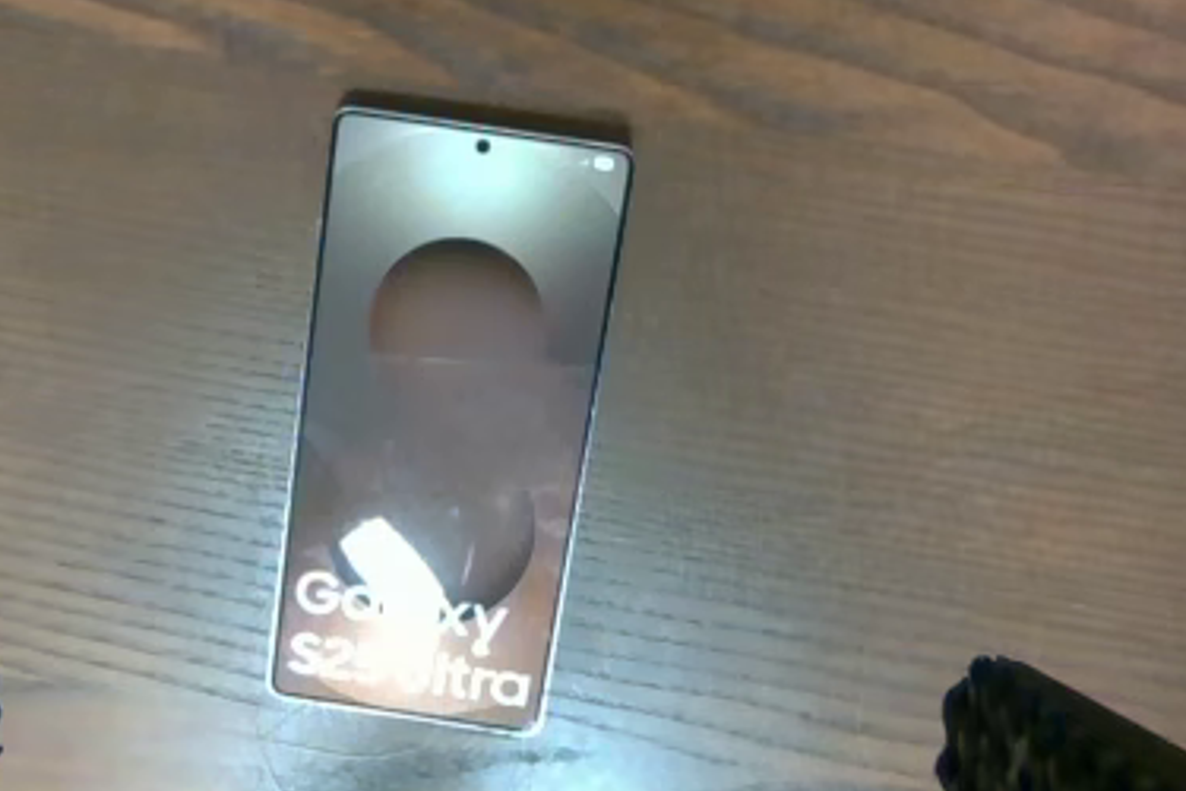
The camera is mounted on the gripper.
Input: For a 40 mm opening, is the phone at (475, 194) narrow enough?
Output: No
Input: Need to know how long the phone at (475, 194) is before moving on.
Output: About 165 mm
